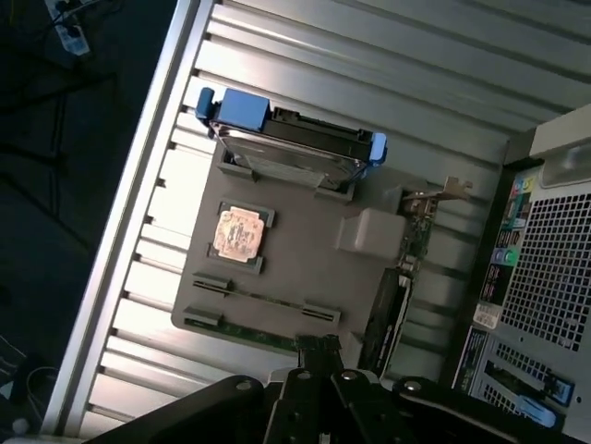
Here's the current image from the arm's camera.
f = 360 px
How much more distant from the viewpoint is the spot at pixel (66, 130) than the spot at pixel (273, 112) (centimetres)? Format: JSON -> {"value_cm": 93.9}
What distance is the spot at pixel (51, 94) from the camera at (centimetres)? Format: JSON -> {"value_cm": 116.3}
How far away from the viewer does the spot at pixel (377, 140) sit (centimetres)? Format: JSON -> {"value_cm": 21.0}
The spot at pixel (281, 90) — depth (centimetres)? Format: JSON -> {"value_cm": 37.4}
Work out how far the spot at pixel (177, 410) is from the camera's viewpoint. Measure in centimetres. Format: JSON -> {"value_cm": 8.6}
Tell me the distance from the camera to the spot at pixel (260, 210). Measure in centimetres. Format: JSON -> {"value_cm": 35.2}
